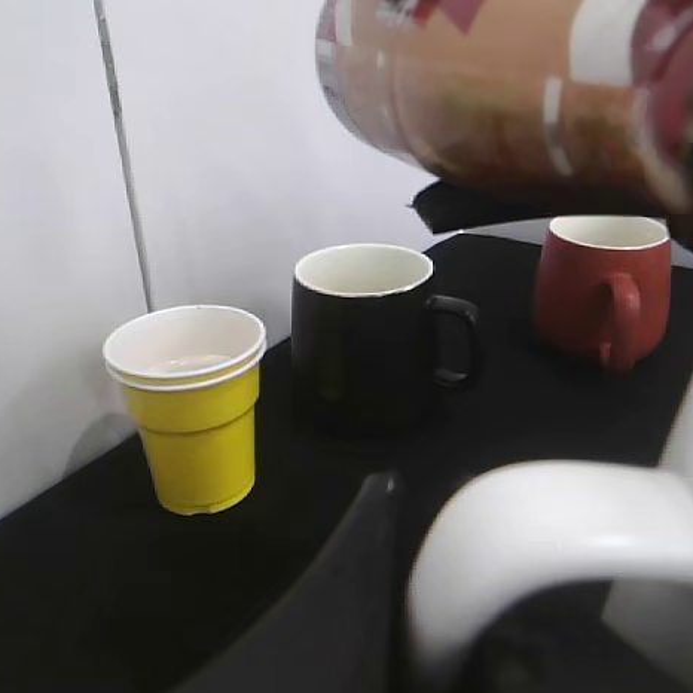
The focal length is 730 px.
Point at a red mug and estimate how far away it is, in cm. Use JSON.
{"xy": [603, 298], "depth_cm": 47.6}
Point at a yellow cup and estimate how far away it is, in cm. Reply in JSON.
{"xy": [186, 408], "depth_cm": 32.9}
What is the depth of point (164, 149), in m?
0.408
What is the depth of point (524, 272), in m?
0.651
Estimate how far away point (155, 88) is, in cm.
39.5
